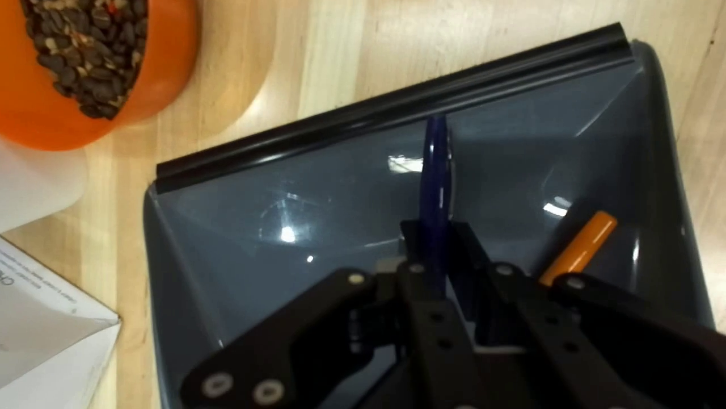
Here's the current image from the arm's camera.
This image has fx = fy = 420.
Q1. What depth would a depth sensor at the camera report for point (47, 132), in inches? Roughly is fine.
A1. 8 inches.

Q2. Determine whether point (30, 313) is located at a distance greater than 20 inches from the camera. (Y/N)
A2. N.

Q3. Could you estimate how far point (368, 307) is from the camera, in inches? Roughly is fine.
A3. 4 inches.

